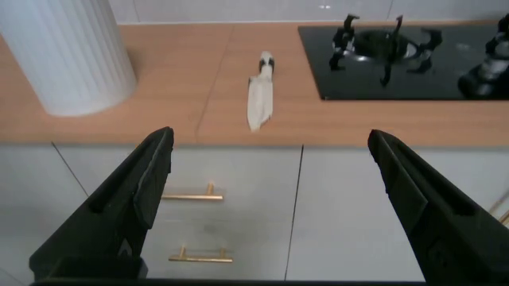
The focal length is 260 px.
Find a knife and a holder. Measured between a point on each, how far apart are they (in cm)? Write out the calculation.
Knife: pixel (260, 90), depth ~ 42.6 cm
Holder: pixel (67, 52), depth ~ 35.0 cm
Gap in the image plane ~ 26.9 cm
Depth gap = 42.6 - 35.0 = 7.6 cm
Straight-line distance = sqrt(gap in the image plane**2 + depth gap**2) = sqrt(26.9**2 + 7.6**2) = 28.0 cm
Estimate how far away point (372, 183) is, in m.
0.44
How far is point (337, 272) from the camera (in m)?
0.71
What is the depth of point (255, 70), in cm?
52.0
